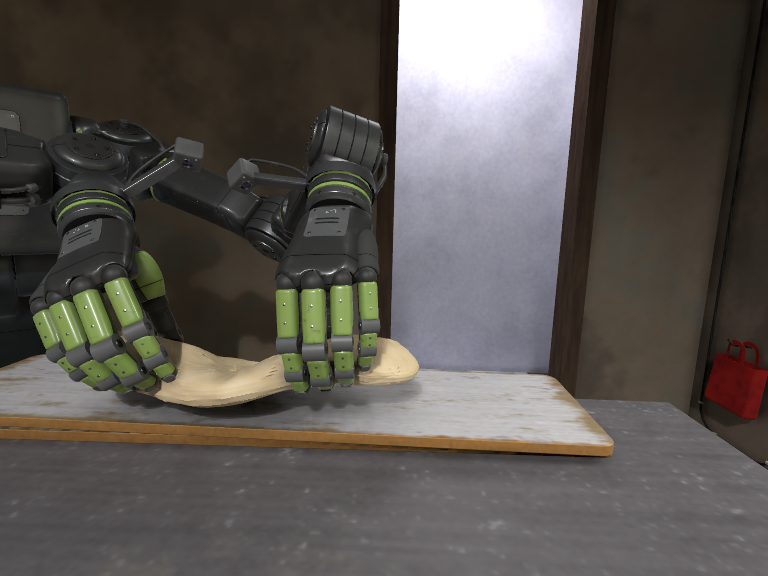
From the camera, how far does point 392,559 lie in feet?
0.762

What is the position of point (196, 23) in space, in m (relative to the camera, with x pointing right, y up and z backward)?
(-0.632, 0.891, -1.409)

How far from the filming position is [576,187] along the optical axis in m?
1.470

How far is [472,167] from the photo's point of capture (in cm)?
251.2

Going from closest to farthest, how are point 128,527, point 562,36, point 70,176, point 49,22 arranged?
point 128,527, point 70,176, point 49,22, point 562,36

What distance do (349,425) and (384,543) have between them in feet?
0.361

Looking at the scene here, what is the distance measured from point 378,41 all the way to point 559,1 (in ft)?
5.212

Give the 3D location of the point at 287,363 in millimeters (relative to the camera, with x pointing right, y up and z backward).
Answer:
(-71, -56, -309)

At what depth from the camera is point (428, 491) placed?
29.1cm

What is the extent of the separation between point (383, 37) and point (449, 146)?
3.857 feet

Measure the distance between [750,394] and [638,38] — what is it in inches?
46.05

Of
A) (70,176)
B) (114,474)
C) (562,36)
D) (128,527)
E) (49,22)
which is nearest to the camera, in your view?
(128,527)

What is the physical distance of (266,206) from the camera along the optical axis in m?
0.651

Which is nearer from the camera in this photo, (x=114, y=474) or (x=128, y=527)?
(x=128, y=527)

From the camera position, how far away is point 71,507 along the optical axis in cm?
26.7

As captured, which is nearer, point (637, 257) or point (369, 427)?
point (369, 427)

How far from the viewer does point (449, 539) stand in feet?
0.813

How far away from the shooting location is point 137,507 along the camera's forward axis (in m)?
0.268

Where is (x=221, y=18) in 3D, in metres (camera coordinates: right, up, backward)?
(-0.545, 0.905, -1.404)

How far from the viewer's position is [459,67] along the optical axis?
242.3cm

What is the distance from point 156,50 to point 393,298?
5.675 feet

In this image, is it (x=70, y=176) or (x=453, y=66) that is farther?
(x=453, y=66)

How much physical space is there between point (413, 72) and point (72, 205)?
242.7 cm
